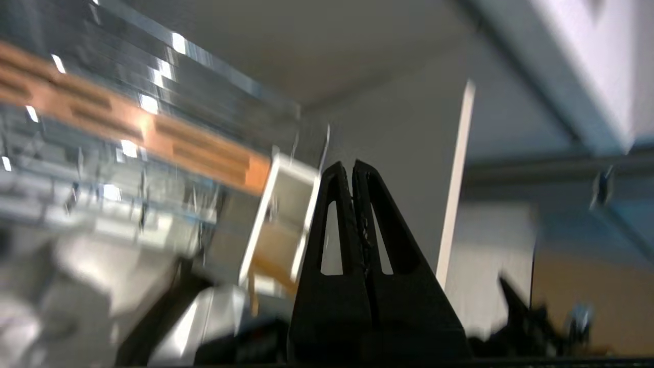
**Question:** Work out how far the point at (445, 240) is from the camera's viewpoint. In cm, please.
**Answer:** 30.3cm

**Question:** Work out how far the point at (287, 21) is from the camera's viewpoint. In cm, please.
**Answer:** 42.2cm

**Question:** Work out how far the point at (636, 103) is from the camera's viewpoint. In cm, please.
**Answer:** 46.7cm

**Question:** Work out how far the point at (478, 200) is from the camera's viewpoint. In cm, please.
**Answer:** 69.5cm

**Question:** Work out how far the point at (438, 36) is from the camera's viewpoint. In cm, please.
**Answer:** 39.4cm

